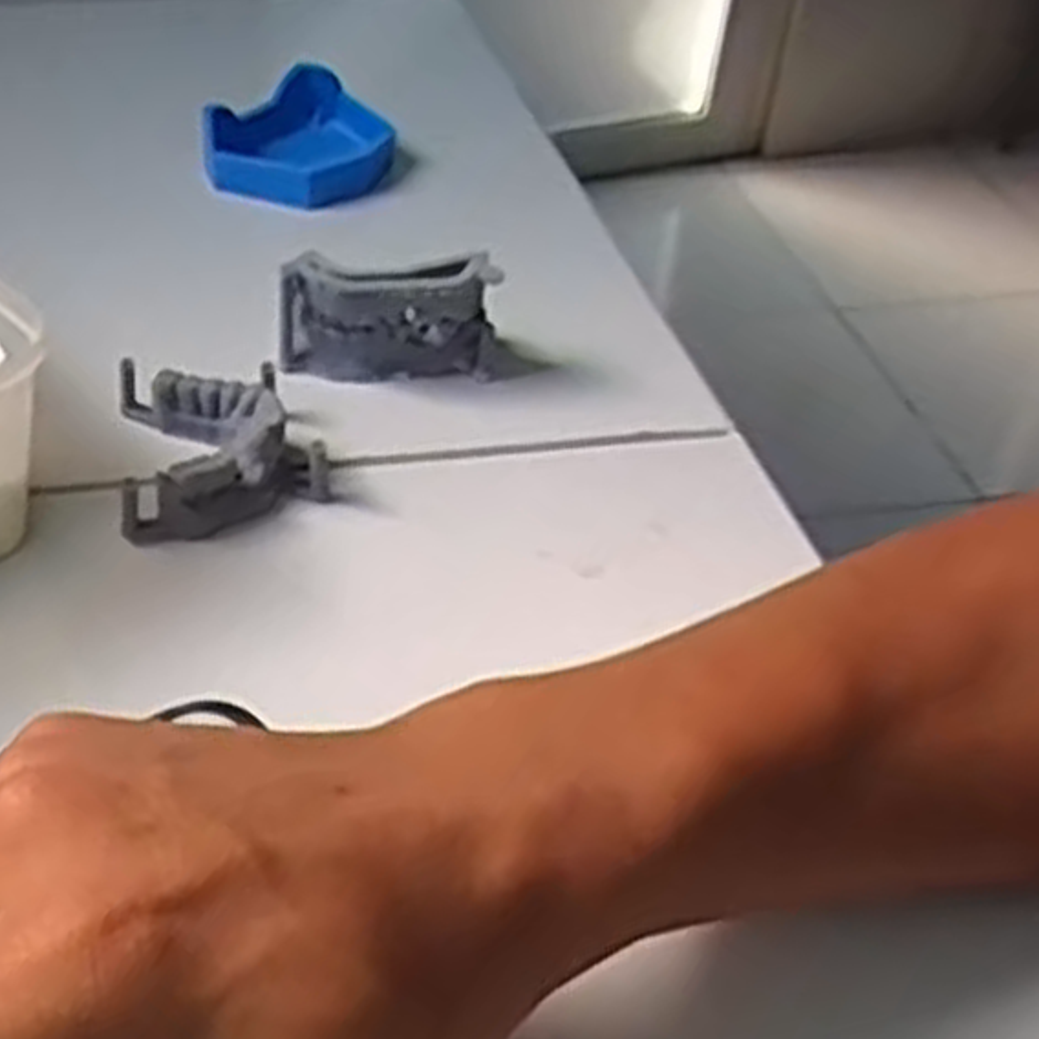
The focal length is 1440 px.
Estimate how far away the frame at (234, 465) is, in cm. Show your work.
Edges: (123, 486), (331, 486)
Real size ≈ 6.6 cm
Apparent size = 331 - 123 = 208 px
Depth = focal length · real size / apparent size = 1440 · 6.6 / 208 = 45.7 cm
